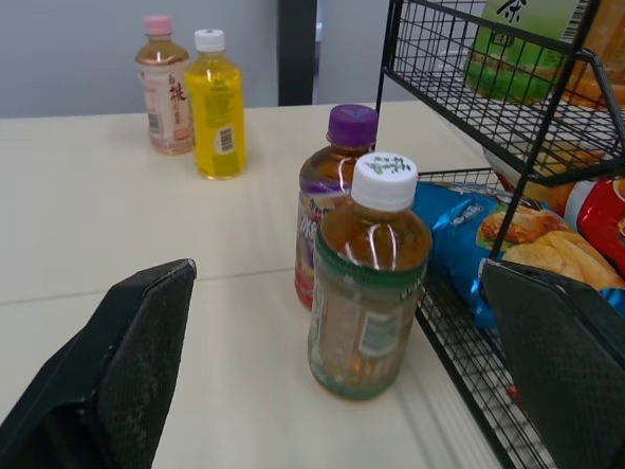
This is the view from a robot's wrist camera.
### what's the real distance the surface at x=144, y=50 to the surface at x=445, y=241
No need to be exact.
39 cm

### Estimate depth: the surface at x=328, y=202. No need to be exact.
26 cm

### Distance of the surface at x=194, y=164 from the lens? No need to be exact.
50 cm

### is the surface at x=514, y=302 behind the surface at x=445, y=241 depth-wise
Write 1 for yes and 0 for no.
0

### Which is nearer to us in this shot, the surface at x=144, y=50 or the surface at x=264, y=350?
the surface at x=264, y=350

